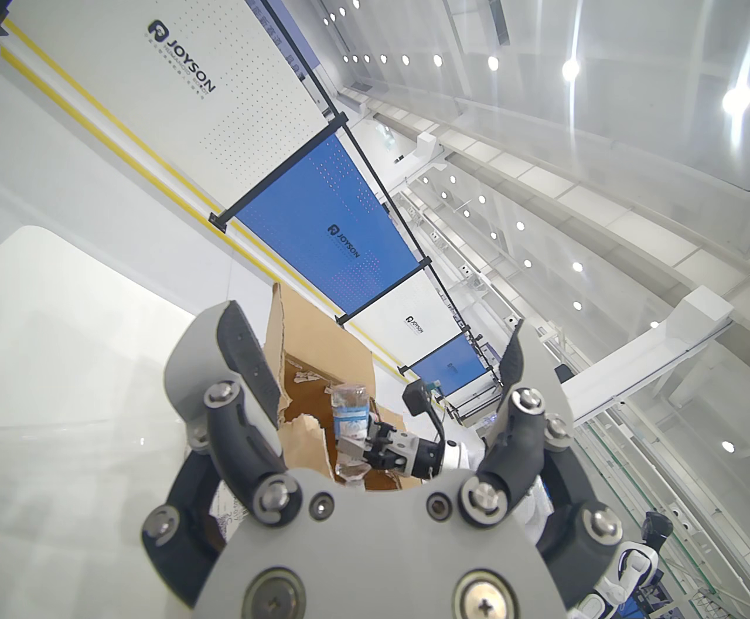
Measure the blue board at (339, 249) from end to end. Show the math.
True size ~ 139.2 cm
Edges: (284, 174), (374, 296)
Size in pixels = sqrt((374 - 284)**2 + (296 - 174)**2) = 152 px
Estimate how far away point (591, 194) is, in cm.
736.0
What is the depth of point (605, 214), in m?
6.948
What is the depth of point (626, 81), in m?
5.567
